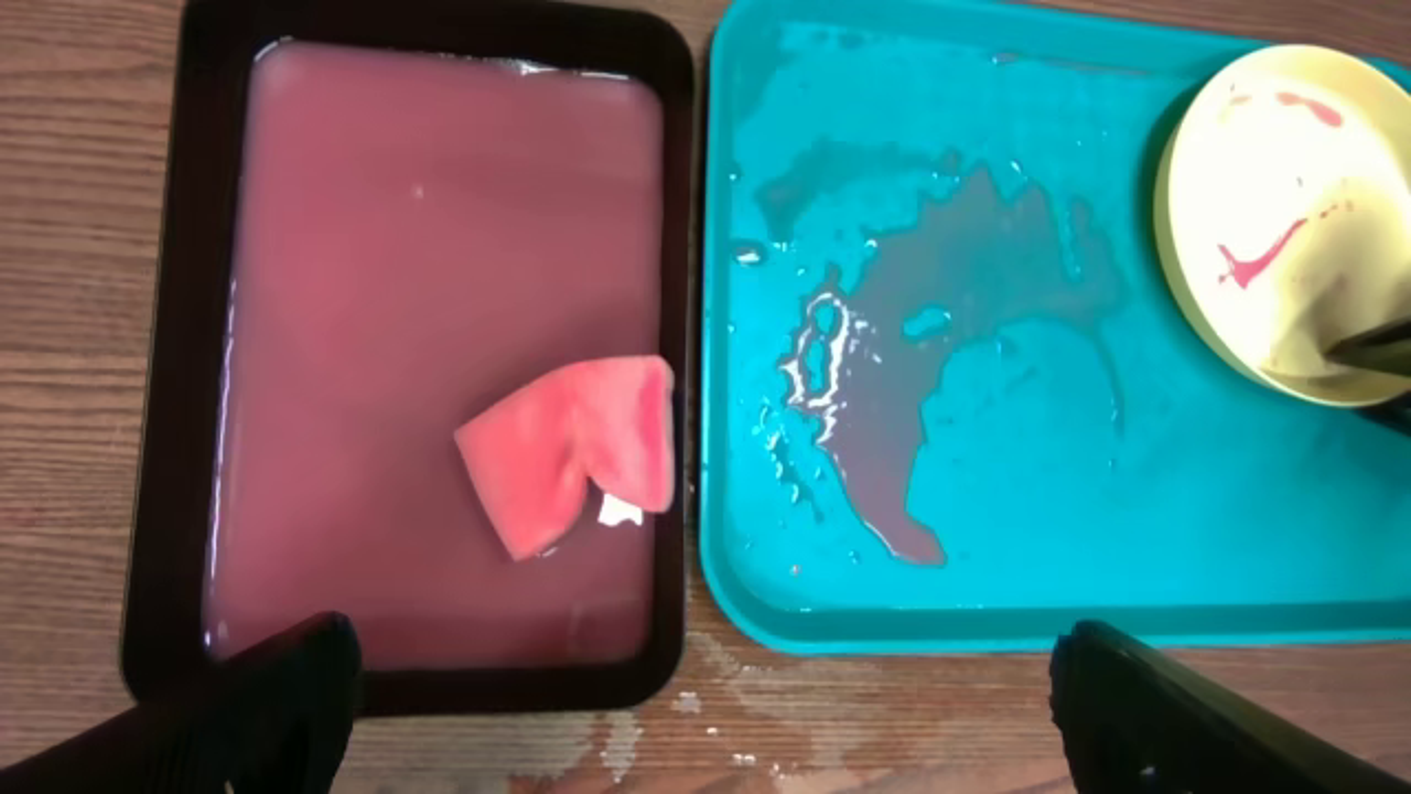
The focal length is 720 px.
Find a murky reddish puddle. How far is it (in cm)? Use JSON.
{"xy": [927, 331], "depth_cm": 33.4}
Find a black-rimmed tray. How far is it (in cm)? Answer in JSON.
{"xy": [155, 444], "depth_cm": 24.7}
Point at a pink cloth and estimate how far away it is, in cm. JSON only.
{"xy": [576, 451], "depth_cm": 26.6}
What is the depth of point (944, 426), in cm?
33.1
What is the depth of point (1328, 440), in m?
0.367
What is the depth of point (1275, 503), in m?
0.358
